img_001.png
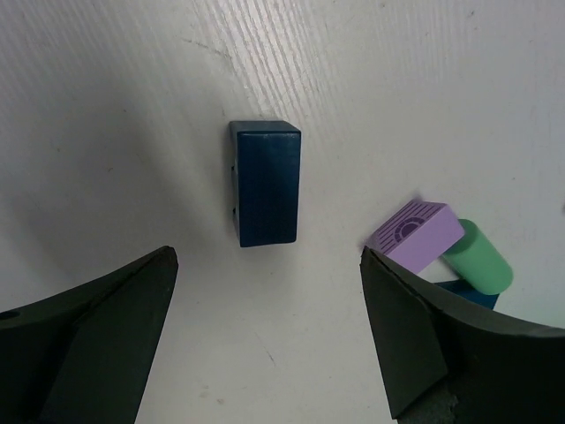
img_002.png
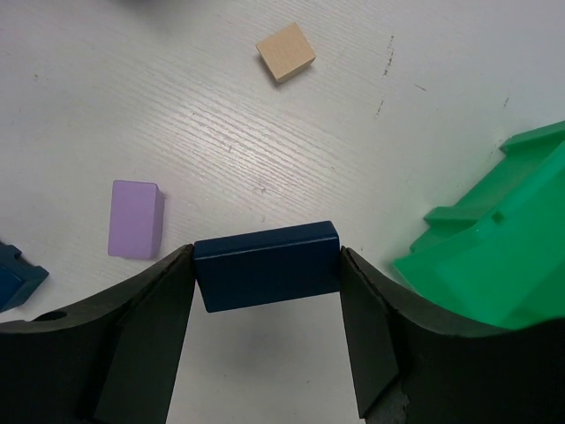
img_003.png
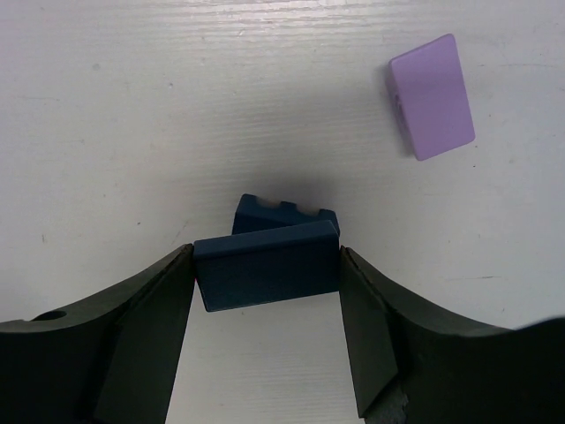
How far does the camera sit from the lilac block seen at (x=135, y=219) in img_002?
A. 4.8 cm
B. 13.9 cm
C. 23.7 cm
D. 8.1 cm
C.
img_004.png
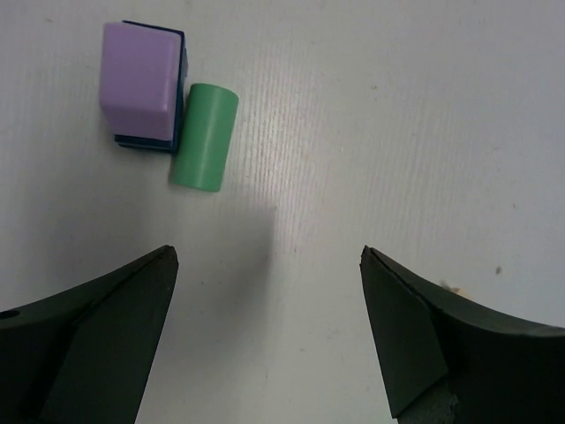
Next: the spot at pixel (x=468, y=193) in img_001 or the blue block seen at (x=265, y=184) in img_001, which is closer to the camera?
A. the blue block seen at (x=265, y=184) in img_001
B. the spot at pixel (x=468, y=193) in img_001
A.
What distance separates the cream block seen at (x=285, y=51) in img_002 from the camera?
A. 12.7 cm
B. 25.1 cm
B.
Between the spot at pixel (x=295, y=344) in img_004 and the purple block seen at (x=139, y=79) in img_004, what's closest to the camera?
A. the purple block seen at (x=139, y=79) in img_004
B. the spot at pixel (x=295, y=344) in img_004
A.
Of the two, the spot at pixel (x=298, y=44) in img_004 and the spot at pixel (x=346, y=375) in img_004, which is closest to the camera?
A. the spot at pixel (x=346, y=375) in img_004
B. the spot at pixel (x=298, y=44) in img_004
B.
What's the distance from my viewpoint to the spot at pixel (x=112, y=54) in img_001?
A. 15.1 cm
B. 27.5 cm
A.
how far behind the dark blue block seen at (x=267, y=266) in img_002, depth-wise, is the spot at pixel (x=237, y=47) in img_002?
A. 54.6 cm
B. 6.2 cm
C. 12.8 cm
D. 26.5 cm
C.
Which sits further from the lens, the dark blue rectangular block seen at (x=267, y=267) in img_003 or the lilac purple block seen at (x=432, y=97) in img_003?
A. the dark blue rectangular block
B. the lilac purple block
B.
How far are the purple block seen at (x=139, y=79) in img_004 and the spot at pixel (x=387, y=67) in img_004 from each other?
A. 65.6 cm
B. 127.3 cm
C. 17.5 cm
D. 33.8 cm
C.
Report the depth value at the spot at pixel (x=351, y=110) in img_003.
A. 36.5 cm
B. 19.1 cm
B.
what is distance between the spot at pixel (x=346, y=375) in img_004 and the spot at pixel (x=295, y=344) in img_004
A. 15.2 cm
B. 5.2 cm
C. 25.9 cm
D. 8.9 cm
B.
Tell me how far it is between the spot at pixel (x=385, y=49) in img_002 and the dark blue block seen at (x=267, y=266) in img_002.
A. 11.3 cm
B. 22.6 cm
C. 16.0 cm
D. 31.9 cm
B.
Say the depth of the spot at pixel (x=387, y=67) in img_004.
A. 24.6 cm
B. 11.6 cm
A.
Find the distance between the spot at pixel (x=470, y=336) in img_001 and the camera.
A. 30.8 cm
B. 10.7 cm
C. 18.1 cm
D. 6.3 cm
D.
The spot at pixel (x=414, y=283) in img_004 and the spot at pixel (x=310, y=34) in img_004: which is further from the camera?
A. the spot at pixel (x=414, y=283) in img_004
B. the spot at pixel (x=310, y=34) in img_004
B.
